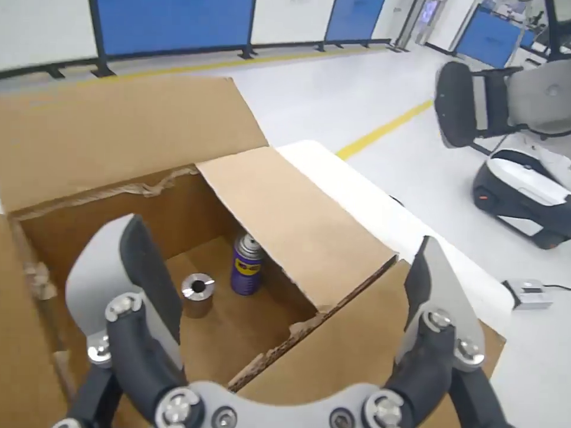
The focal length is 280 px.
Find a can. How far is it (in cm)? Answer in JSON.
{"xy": [247, 252], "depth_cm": 34.2}
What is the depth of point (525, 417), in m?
0.913
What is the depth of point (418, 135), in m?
2.350
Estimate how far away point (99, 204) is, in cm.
29.0
